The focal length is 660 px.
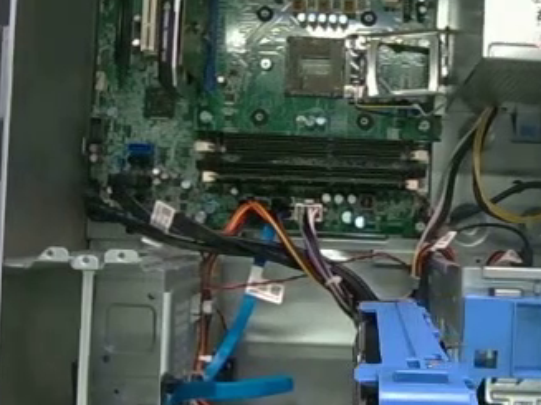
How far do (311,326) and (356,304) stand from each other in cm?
8.9

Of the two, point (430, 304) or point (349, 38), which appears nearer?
point (430, 304)

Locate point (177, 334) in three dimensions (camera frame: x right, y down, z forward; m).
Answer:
(-0.049, 0.072, 0.370)

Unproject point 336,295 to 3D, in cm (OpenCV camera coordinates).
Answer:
(4.1, 5.7, 40.4)

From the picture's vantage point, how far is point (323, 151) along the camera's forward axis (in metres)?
0.463

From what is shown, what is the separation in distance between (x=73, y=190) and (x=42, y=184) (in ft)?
0.205

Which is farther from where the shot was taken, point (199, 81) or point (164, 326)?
point (199, 81)

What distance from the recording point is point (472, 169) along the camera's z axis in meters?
0.456

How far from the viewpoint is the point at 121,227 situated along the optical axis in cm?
49.7

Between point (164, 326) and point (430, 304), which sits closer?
point (164, 326)

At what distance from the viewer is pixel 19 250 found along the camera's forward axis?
362mm

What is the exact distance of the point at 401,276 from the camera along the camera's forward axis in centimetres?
46.2

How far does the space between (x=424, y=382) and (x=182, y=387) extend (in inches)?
6.98

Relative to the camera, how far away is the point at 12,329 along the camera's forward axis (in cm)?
37.0

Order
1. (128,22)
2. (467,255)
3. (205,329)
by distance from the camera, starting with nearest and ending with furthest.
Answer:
1. (205,329)
2. (467,255)
3. (128,22)

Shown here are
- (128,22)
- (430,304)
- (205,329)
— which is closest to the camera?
(430,304)

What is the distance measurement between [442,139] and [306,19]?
0.131 m

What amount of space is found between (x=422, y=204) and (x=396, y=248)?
38mm

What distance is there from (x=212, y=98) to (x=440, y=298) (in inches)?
8.79

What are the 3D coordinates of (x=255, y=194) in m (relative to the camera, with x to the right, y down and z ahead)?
(-0.009, -0.006, 0.468)

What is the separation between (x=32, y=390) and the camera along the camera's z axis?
40.6cm

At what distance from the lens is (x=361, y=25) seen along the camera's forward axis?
0.468m

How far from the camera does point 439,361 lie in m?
0.155
